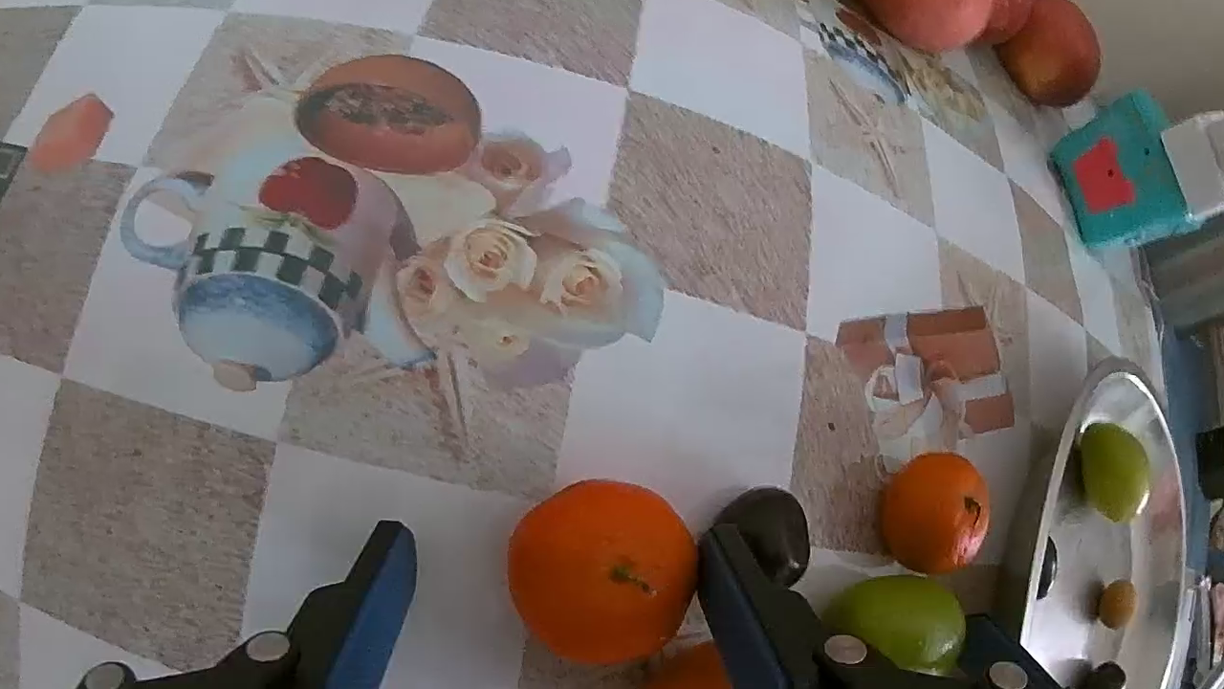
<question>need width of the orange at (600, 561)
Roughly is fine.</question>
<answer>4 cm</answer>
